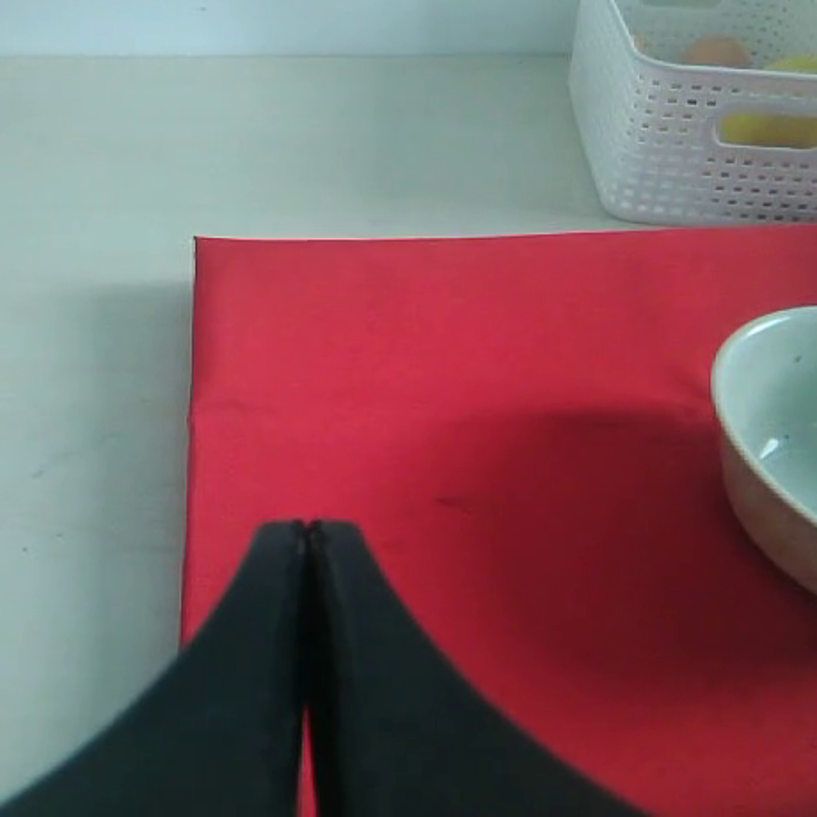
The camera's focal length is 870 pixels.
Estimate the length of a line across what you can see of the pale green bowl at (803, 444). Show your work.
Actual size: about 8.6 cm
Opposite edges: (793, 308), (793, 578)
Apparent size = 578 - 308 = 270 px
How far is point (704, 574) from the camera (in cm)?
28.7
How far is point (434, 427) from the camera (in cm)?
33.5
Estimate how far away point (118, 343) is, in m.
0.39
